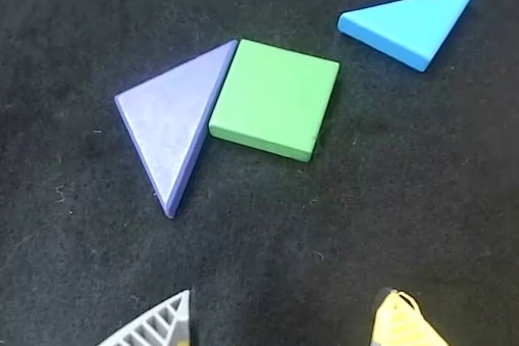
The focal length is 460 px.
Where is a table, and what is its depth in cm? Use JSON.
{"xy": [4, 300], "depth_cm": 16.4}
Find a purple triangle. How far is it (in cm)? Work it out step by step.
Position in the image: (165, 120)
Endpoints: (115, 99), (206, 130)
Size in the image = √((206 − 115)² + (130 − 99)²) = 96 px
Real size ≈ 3.5 cm
Distance from the camera = focal length × real size / size in the image = 460 × 3.5 / 96 = 16.8 cm
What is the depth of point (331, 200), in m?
0.16
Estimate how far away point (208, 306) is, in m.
0.16
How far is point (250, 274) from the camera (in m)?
0.16
